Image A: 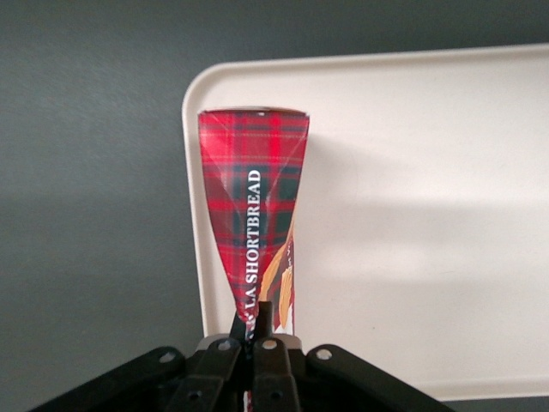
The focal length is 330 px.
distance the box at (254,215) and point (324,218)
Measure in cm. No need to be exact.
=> approximately 14 cm
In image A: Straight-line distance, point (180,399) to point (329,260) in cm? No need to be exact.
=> approximately 18 cm
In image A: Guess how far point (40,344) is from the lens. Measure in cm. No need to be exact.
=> approximately 28 cm
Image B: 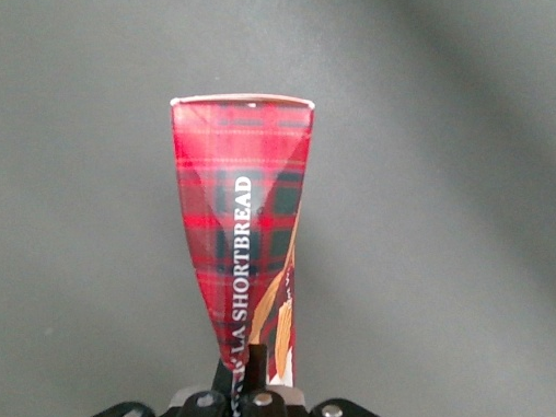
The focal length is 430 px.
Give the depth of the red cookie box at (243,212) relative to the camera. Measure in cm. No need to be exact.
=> approximately 11 cm
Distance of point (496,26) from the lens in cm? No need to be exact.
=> approximately 45 cm
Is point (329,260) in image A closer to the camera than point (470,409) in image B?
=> yes
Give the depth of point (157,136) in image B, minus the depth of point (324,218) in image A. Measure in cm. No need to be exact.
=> 23 cm
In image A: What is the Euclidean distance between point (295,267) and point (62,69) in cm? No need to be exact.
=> approximately 23 cm
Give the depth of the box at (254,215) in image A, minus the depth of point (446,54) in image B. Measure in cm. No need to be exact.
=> -34 cm
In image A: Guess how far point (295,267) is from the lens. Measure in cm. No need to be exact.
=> approximately 26 cm
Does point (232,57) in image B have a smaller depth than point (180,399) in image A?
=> no
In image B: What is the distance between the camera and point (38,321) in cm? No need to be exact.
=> approximately 52 cm
